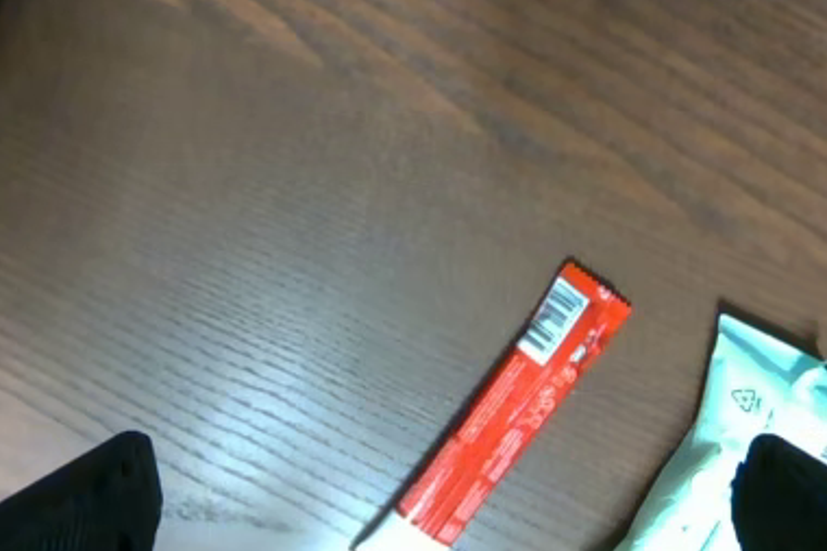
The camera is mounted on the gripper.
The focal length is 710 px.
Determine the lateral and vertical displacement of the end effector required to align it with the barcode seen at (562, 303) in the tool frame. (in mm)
right: 49 millimeters, down: 81 millimeters
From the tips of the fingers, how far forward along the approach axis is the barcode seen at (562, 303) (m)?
around 0.170 meters
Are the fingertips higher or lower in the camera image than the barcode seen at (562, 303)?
lower
